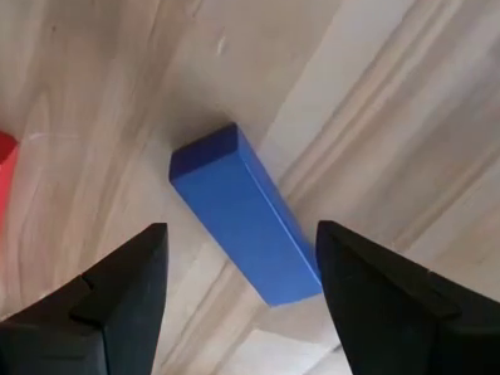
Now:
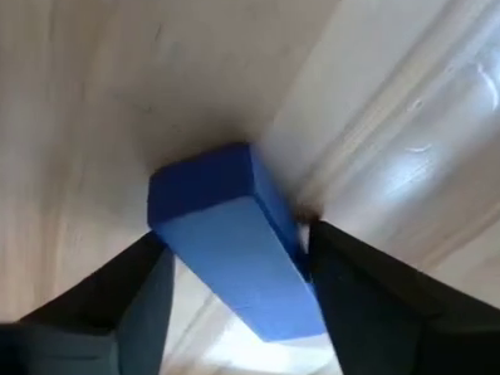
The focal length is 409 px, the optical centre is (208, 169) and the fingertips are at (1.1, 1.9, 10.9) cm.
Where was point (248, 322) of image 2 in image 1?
[258, 290]
